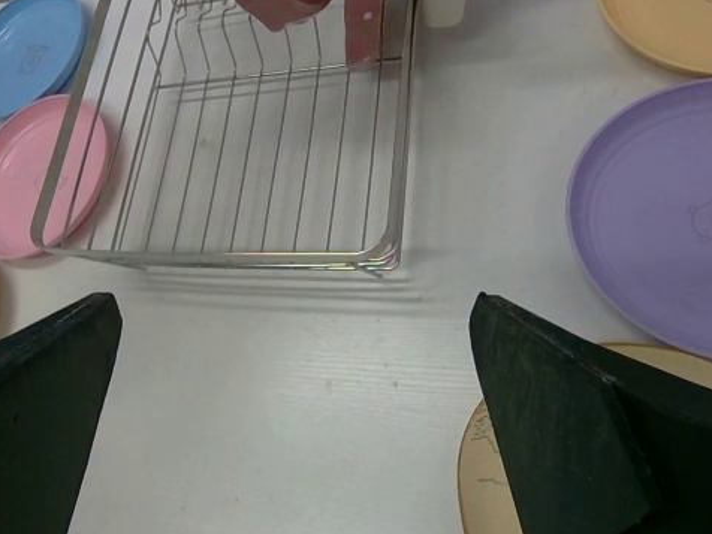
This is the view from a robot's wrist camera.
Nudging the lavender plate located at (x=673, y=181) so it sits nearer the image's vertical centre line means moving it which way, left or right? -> left
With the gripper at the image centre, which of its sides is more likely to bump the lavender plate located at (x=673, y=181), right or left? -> right
